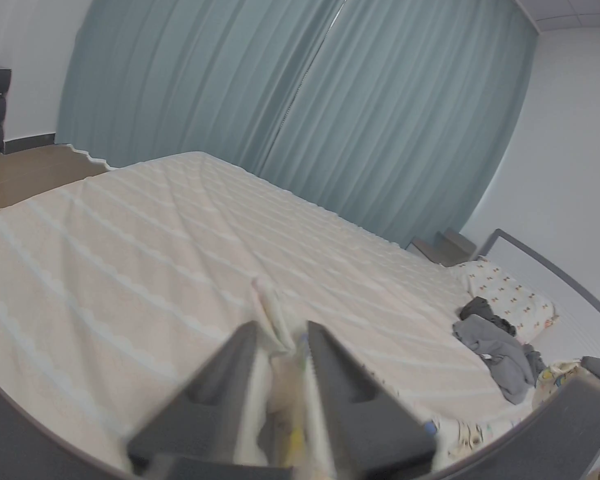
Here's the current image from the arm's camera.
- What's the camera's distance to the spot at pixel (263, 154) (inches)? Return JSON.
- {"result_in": 45.3}
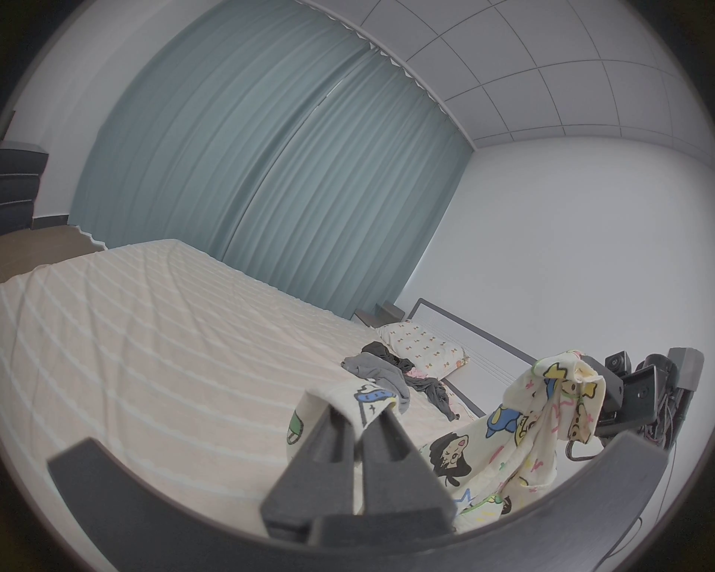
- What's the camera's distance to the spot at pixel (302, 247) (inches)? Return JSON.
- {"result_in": 59.7}
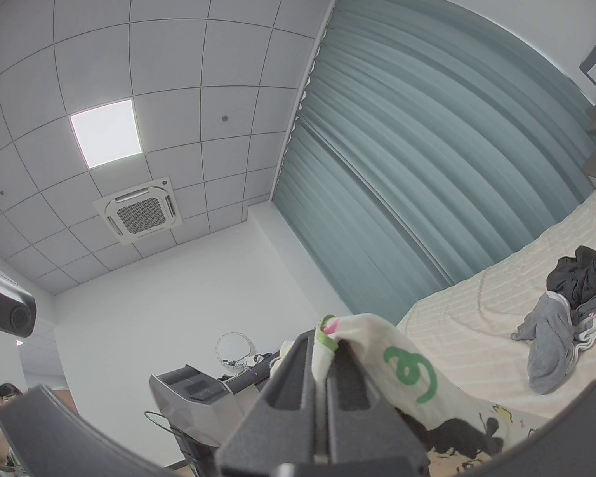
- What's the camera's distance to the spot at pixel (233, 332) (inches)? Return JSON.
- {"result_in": 105.2}
